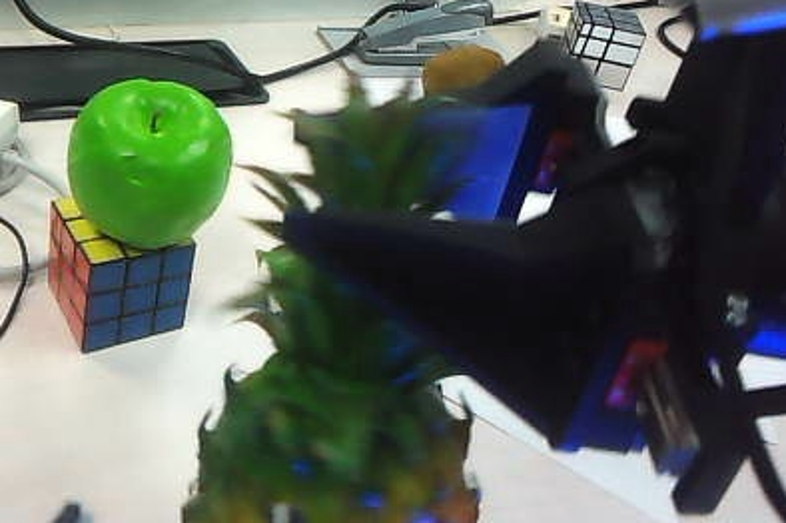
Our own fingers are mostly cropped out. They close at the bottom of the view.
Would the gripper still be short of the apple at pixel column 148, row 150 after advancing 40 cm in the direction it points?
no
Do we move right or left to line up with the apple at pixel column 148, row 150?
left
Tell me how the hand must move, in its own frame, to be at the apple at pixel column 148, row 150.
4.8 cm to the left / 11.5 cm down / 29.3 cm forward
